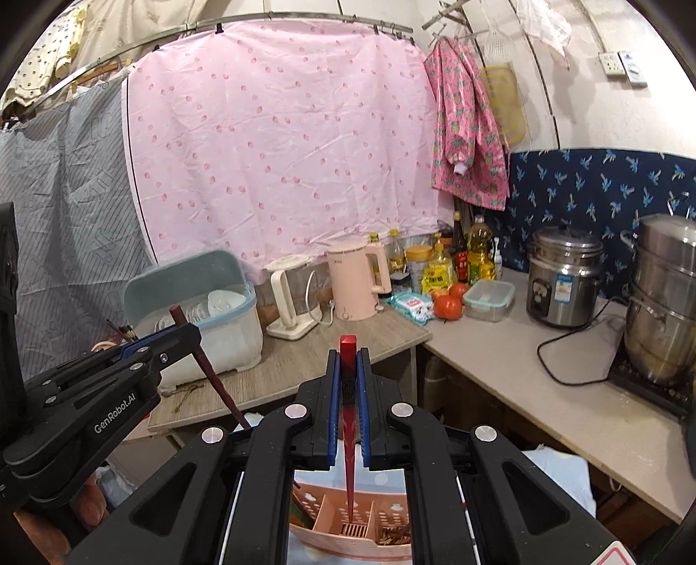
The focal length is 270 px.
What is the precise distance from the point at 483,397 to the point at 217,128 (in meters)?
1.153

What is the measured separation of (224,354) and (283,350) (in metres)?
0.180

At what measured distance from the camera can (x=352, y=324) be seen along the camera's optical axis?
83.1cm

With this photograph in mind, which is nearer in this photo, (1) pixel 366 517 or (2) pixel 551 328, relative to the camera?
(1) pixel 366 517

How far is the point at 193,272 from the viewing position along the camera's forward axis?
2.270 feet

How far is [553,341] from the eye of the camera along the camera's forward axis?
1.871 feet

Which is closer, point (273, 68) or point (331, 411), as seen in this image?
point (331, 411)

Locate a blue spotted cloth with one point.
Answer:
[561, 474]

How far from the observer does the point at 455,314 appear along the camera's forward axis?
77.9 centimetres

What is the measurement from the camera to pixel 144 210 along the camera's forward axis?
0.639m

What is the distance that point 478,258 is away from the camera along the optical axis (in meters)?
0.902

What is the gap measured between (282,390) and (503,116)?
128.9 centimetres

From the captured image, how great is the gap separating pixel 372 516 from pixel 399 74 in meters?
1.324

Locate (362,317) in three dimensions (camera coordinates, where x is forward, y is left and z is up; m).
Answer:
(0.849, -0.039, -0.077)

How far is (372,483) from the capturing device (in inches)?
14.70

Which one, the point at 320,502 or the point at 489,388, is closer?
the point at 320,502

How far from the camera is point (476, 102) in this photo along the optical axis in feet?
2.487

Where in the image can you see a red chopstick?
(349, 435)

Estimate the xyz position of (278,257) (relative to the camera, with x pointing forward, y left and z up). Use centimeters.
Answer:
(85.9, 23.5, 11.5)
